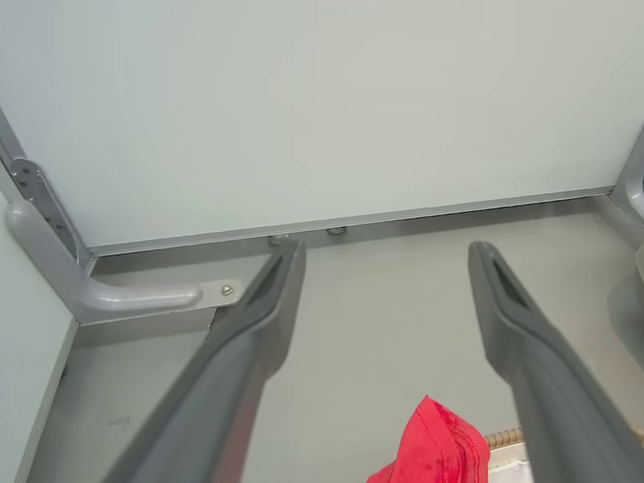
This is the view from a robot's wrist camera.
**Question:** does the camera sit more than 100 cm from the point at (x=319, y=240)
(Y/N)
**Answer:** N

**Question:** How far is the point at (x=264, y=472) from where the picture was taken? Round it.
**Answer:** ~48 cm

**Question:** Does the point at (x=236, y=77) fall at a range of less than 22 cm from the camera? (Y/N)
**Answer:** N

**Question:** What distance is the point at (x=355, y=468) from the camera at? Round it.
**Answer:** ~47 cm

